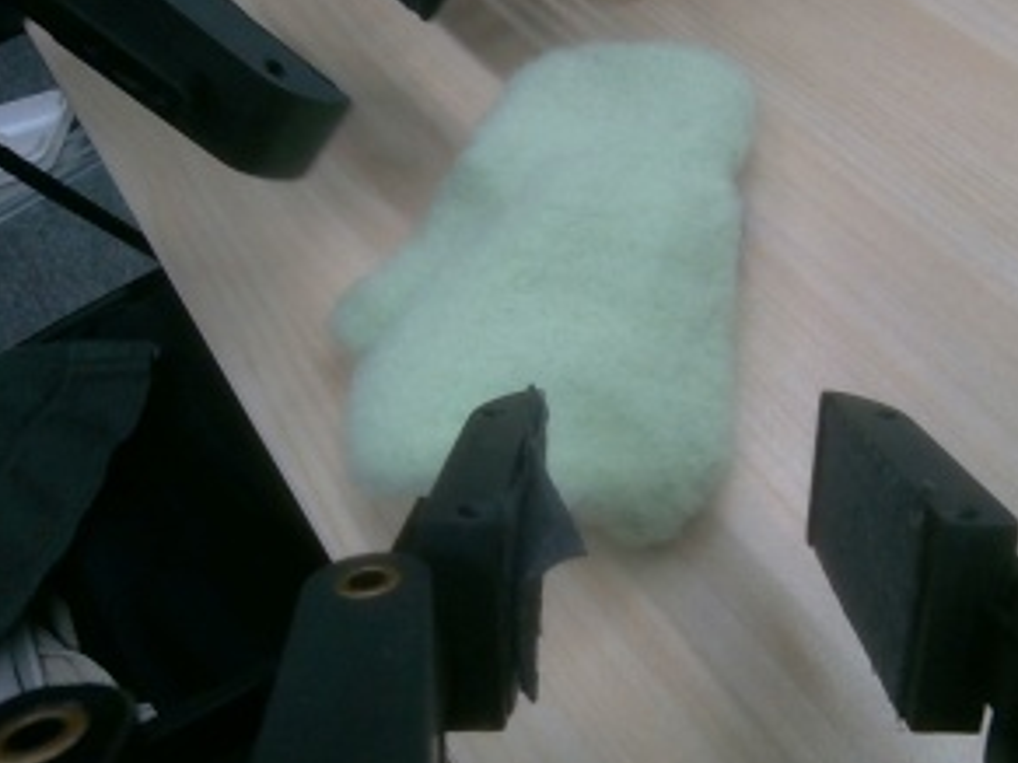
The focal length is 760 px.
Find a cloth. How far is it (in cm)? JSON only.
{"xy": [589, 278], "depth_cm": 13.7}
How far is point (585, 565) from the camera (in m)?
0.138
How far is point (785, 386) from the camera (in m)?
0.150
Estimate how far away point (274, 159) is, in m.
0.127
